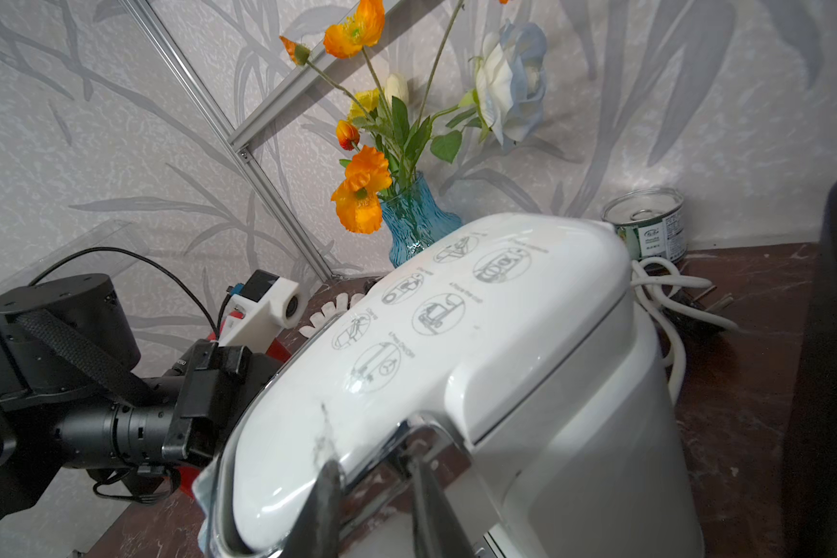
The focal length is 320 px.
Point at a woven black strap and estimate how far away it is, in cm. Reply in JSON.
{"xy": [43, 325], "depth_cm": 18.1}
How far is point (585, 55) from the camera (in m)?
0.35
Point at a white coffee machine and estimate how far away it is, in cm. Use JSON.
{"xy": [492, 365], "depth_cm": 9.9}
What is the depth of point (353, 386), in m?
0.12
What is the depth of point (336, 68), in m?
0.52
